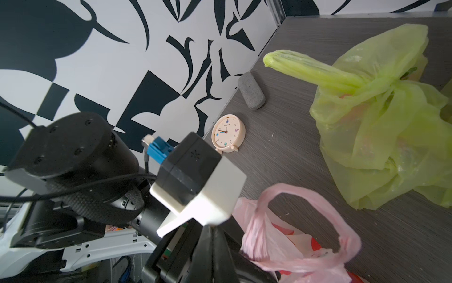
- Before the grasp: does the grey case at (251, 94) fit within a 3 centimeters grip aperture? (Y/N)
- N
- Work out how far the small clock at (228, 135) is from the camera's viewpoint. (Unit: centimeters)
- approximately 54.5 centimeters
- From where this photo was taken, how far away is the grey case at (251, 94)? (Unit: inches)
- approximately 21.1 inches
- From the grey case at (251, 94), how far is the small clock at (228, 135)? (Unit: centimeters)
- approximately 14.9 centimeters
